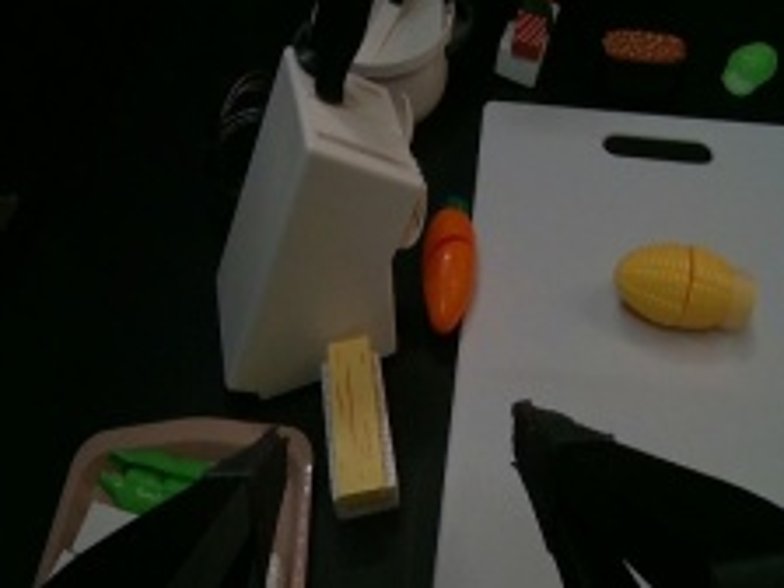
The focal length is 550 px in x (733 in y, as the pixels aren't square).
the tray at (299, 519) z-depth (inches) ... 12
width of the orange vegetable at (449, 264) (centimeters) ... 3
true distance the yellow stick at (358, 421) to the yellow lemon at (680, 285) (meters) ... 0.20
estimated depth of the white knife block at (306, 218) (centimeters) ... 27
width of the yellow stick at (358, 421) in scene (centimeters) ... 3
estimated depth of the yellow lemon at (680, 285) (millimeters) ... 324
